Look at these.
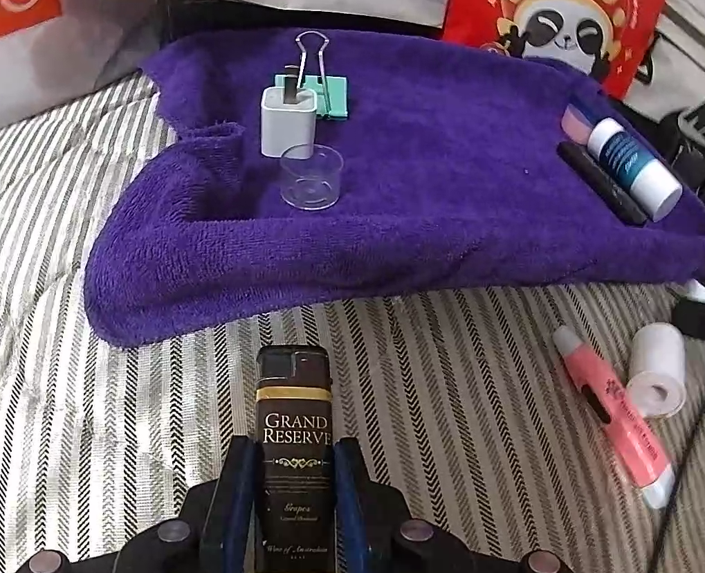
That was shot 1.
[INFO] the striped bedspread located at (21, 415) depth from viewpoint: 10.8 cm.
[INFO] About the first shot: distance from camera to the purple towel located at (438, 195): 20.4 cm.
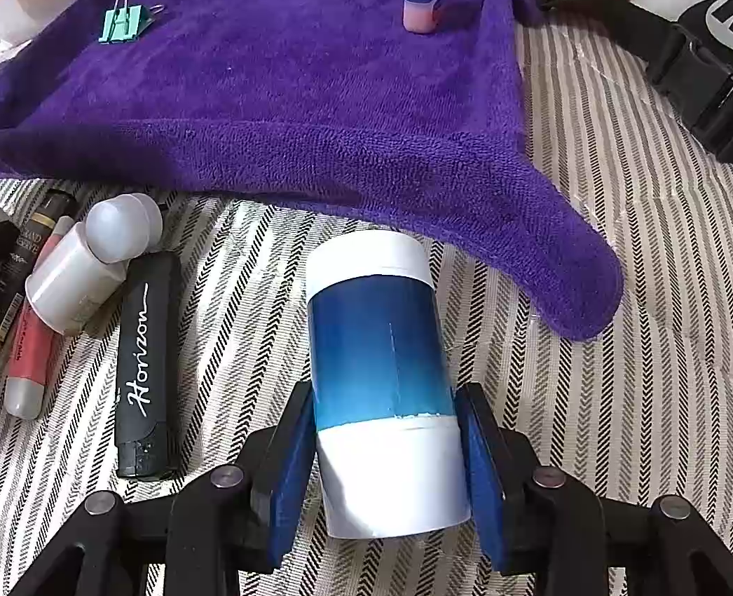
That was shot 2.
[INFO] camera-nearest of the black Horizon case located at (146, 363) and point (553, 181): The black Horizon case located at (146, 363).
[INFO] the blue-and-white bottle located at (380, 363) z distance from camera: 9.6 cm.
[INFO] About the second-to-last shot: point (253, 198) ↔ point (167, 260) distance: 6.7 cm.
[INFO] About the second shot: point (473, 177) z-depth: 11.9 cm.
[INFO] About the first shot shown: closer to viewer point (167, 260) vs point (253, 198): Point (167, 260).
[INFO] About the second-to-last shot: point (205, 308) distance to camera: 13.5 cm.
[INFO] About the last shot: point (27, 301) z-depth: 13.5 cm.
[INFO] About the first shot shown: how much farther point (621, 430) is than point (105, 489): 3.5 cm.
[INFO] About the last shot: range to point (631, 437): 11.4 cm.
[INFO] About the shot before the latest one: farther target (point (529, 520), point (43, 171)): Point (43, 171).
